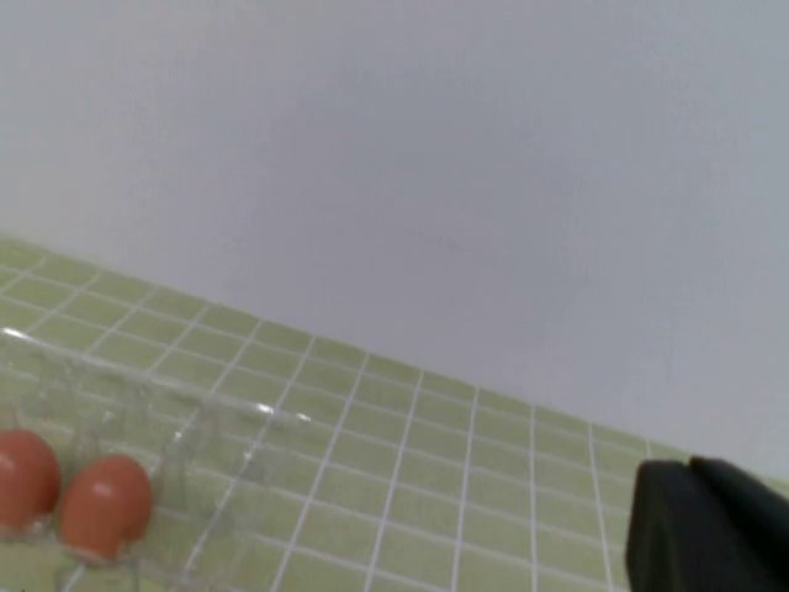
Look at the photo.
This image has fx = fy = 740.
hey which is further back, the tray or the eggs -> the tray
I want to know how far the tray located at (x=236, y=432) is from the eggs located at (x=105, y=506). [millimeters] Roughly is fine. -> approx. 134 mm
